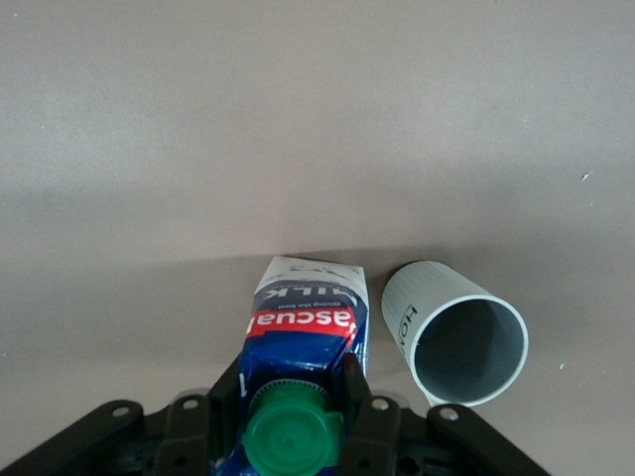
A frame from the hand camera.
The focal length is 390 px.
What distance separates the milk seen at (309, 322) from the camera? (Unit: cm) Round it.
17 cm

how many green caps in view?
just one

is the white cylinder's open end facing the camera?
Yes, you can see right into it.

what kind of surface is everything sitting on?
plain greyish-beige flat surface

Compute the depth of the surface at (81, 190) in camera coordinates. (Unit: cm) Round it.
31 cm

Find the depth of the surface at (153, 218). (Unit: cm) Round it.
32 cm

